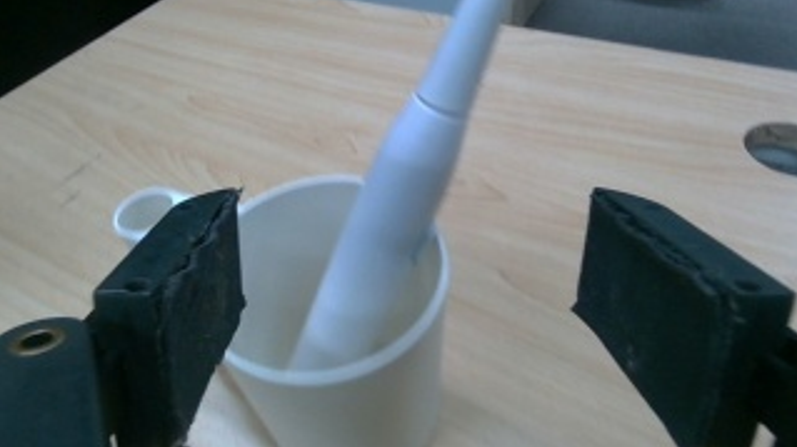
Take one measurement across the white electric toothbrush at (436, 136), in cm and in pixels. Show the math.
Real size ≈ 1.7 cm
Opposite edges: (398, 120), (458, 146)
Size in pixels = √((458 − 398)² + (146 − 120)²) = 65 px
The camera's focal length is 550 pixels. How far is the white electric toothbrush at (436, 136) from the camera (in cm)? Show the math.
Distance = focal length × real size ÷ size in pixels = 550 × 1.7 ÷ 65 = 14.4 cm
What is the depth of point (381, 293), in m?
0.165
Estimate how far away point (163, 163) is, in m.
0.362
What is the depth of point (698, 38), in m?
1.417
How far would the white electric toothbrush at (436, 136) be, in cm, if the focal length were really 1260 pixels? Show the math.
Distance = focal length × real size ÷ size in pixels = 1260 × 1.7 ÷ 65 = 33.0 cm
